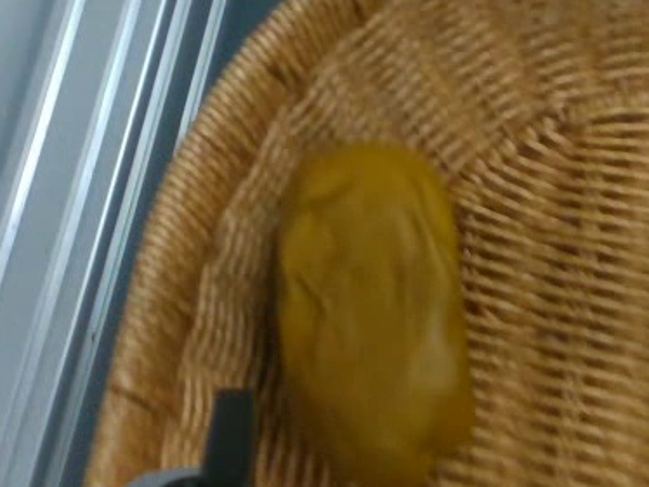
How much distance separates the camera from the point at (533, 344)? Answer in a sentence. The z-distance from the camera to the point at (533, 344) is 303 millimetres.
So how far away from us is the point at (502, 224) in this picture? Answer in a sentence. The estimated depth of the point at (502, 224) from the camera is 315 millimetres.
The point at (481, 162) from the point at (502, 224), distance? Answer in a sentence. distance from the point at (481, 162) to the point at (502, 224) is roughly 20 millimetres
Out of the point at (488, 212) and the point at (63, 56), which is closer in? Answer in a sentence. Checking the point at (488, 212) against the point at (63, 56), the one with less depth is the point at (488, 212).
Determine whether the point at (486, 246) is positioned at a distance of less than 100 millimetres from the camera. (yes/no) no
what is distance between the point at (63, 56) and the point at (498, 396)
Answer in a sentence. From the point at (63, 56) to the point at (498, 396) it is 201 millimetres.
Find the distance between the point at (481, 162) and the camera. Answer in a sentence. Relative to the camera, the point at (481, 162) sits at a depth of 319 millimetres.
